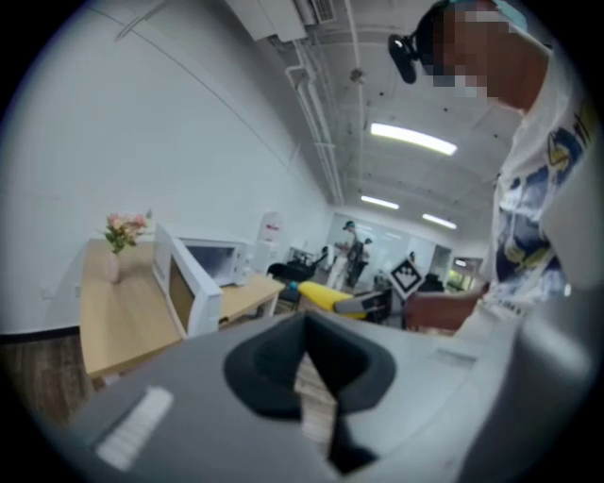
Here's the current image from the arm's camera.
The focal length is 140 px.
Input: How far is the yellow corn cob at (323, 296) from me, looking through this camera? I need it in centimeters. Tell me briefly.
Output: The camera is separated from the yellow corn cob at (323, 296) by 29.3 cm.
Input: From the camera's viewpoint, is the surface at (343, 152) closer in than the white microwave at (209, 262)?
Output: No.
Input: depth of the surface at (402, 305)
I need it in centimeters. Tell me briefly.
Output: The range from the camera to the surface at (402, 305) is 22.5 cm.
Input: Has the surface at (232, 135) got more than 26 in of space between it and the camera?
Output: Yes.
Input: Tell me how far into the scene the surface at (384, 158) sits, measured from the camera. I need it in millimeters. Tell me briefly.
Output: From where the picture was taken, the surface at (384, 158) is about 3463 mm away.
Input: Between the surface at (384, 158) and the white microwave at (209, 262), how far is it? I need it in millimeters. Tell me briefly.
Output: The Euclidean distance from the white microwave at (209, 262) to the surface at (384, 158) measures 4714 mm.
